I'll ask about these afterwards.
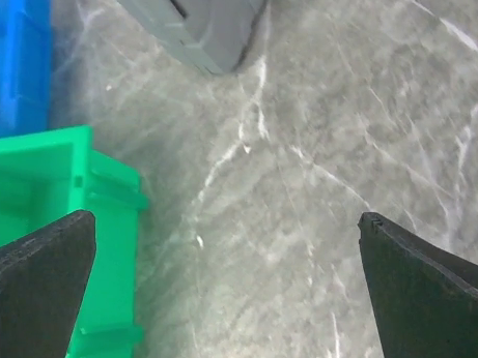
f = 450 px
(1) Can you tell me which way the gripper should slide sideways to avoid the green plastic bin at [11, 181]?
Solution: Right.
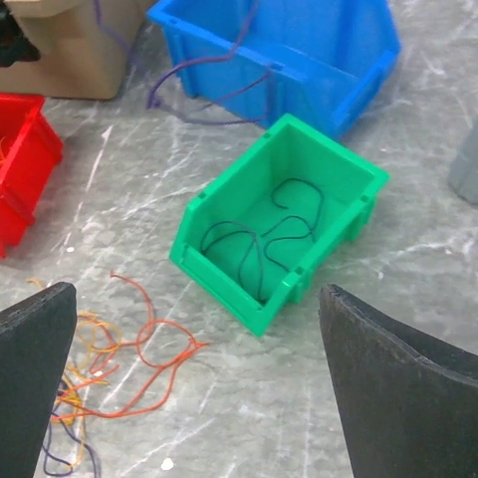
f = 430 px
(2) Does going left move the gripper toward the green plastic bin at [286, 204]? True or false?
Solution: False.
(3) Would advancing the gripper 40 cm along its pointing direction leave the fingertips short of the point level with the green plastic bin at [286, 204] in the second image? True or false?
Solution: False.
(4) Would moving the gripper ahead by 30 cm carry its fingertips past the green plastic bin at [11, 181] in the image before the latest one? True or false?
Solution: True.
